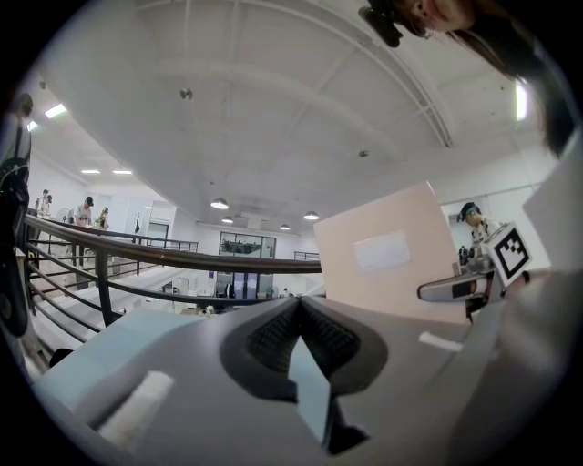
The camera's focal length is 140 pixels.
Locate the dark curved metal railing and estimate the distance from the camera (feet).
<183, 258>, 1.7 feet
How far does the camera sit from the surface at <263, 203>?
18.5 feet
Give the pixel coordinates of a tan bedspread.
tan bedspread not visible
